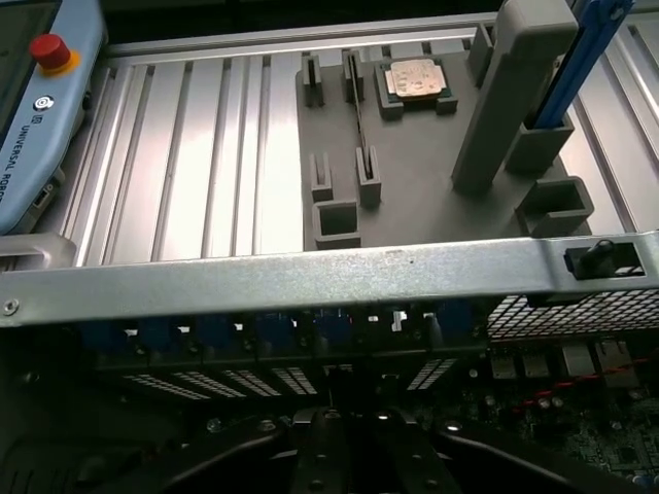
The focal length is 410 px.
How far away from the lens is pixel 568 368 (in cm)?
21.4

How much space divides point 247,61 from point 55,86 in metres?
0.178

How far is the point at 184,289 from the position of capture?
0.376 ft

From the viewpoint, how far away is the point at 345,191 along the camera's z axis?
0.324 meters

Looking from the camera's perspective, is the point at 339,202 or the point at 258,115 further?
the point at 258,115

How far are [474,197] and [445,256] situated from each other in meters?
0.221

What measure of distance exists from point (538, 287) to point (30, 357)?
0.154 metres

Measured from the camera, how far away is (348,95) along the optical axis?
363 mm

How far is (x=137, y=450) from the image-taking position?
186 mm

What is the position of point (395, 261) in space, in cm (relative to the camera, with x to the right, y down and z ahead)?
(1.9, 0.3, 11.4)

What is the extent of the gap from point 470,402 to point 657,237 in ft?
0.504

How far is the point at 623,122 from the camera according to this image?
13.62 inches

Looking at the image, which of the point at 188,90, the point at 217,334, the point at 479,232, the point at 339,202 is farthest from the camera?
the point at 188,90

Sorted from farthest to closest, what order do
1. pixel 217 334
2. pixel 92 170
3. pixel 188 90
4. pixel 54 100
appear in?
pixel 188 90 → pixel 92 170 → pixel 54 100 → pixel 217 334

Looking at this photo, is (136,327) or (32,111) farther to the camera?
(32,111)

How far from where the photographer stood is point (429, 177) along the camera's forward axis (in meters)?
0.327

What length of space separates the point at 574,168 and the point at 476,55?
5.22 inches

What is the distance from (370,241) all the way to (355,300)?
0.647 feet

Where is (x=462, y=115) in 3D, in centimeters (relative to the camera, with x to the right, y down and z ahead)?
(11.8, -12.0, 35.4)

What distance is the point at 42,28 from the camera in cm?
36.0

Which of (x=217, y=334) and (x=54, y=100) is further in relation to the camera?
(x=54, y=100)

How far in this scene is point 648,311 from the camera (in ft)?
0.576

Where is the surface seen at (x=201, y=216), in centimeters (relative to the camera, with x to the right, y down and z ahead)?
(-10.3, -2.9, 32.8)
